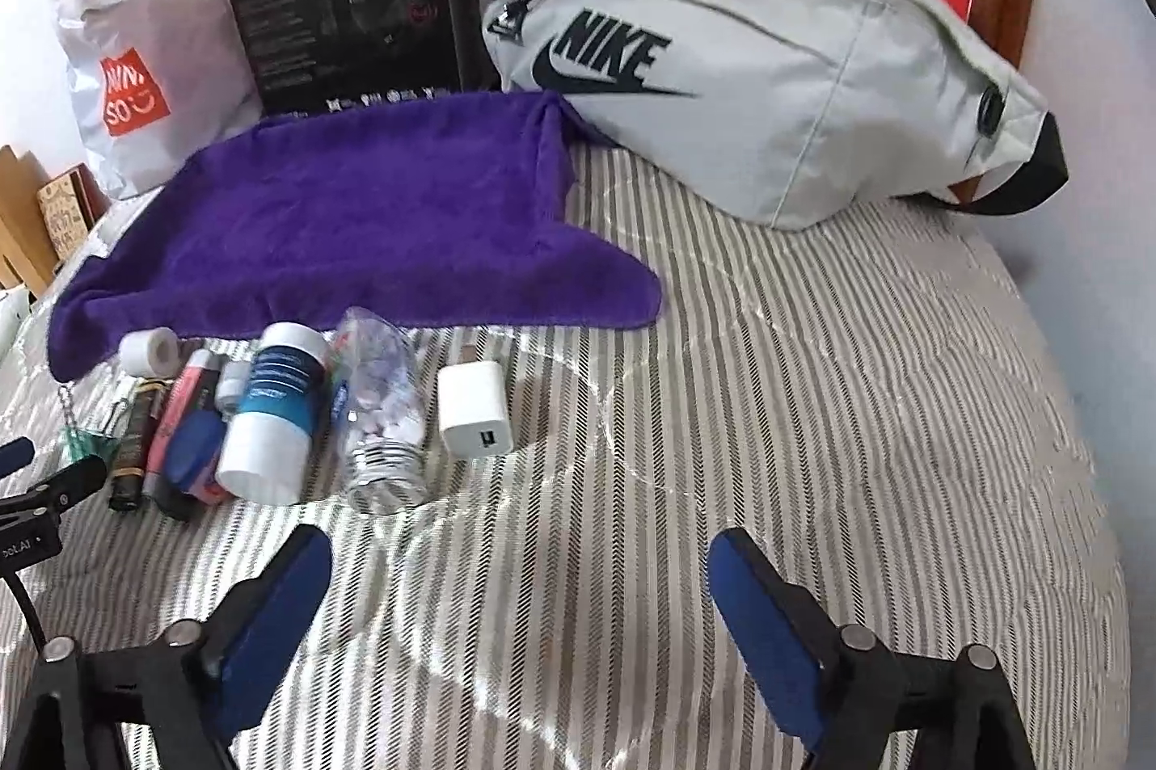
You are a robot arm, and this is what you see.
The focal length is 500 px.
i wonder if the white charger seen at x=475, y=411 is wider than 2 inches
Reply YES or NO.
NO.
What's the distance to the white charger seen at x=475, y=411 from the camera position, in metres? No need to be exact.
0.18 metres or so.
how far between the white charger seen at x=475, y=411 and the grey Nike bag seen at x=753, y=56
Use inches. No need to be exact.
They're about 9 inches apart.
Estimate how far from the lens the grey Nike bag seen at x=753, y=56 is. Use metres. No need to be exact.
That's 0.20 metres.
